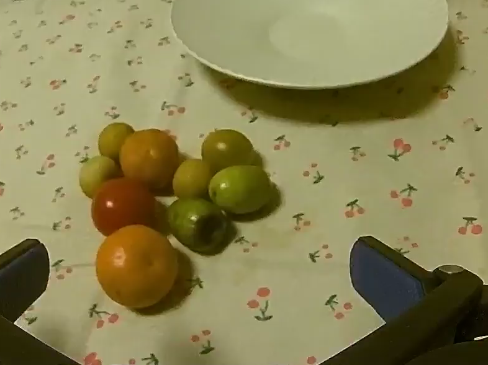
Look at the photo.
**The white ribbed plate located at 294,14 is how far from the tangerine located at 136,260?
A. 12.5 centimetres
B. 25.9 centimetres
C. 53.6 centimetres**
B

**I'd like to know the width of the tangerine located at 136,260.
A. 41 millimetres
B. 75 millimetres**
A

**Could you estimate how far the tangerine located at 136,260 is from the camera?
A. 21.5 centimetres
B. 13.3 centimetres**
A

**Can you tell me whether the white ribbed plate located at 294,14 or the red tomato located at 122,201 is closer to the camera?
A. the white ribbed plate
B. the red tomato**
B

